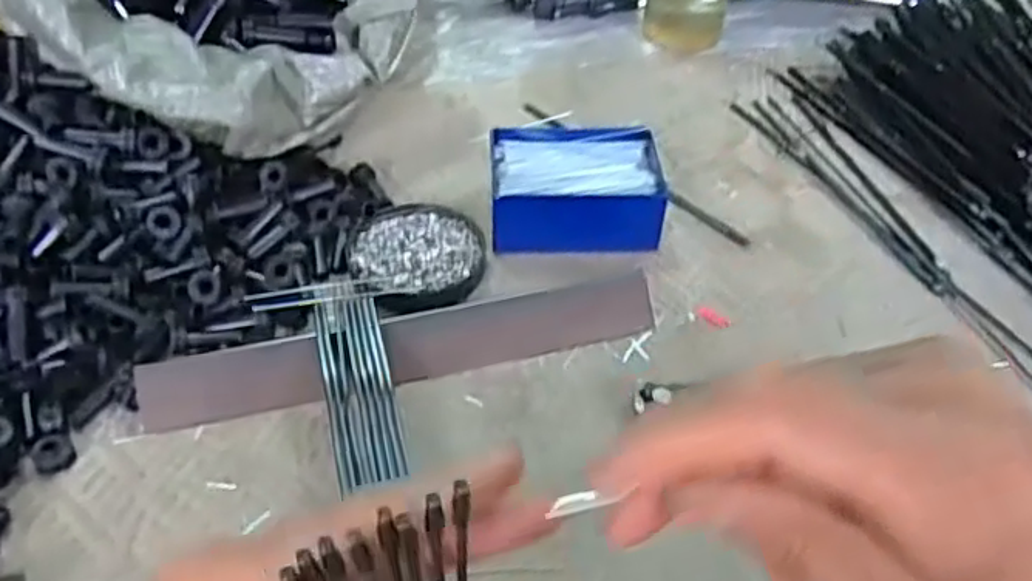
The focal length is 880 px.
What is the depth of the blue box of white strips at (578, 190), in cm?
57.8
